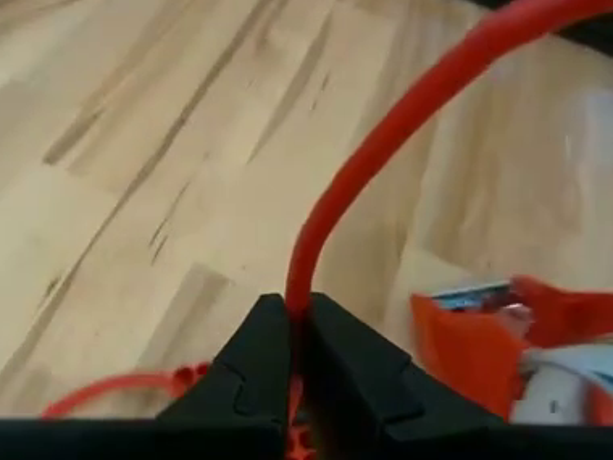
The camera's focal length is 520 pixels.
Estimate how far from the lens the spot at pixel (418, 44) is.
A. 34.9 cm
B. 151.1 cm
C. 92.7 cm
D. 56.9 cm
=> A
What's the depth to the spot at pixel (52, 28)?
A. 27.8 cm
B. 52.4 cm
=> A
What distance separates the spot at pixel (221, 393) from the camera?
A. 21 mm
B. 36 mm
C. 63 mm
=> C
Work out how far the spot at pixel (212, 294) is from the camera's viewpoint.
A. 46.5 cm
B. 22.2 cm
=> B
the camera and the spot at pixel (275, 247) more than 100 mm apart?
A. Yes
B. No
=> A
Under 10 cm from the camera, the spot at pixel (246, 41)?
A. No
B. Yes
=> A
